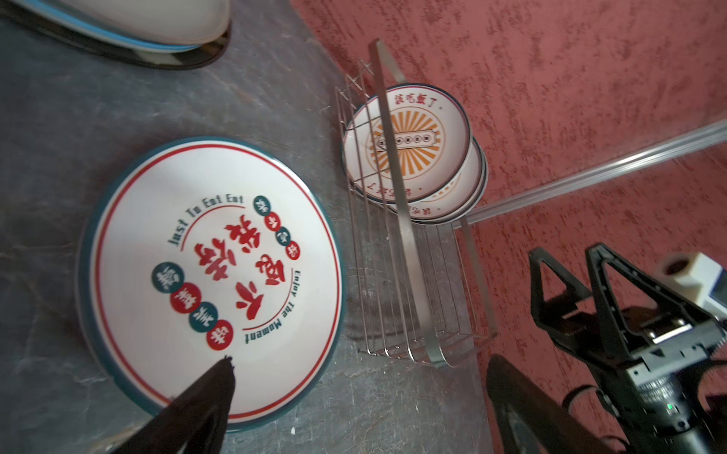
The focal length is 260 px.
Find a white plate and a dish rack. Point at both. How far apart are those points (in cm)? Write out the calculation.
White plate: pixel (210, 276), depth ≈ 17.9 cm
Dish rack: pixel (422, 325), depth ≈ 23.0 cm
Offset across the image ≈ 16.9 cm
Depth offset = 23.0 − 17.9 = 5.1 cm
Straight-line distance = √(offset across the image² + depth offset²) = √(16.9² + 5.1²) = 17.7 cm
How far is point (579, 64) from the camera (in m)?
0.510
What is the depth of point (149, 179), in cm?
15.5
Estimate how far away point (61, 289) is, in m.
0.131
